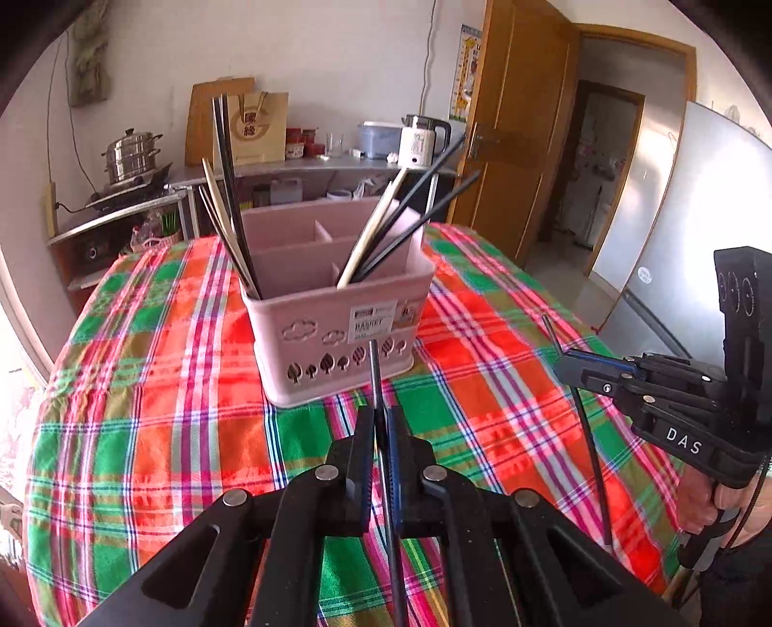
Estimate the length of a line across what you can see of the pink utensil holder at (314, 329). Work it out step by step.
Actual span ≈ 17.2 cm
Opposite edges: (327, 199), (353, 388)
Apparent span = √((353 − 327)² + (388 − 199)²) = 191 px
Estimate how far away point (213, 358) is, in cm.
26.4
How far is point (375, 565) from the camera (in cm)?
15.6
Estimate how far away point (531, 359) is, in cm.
31.9
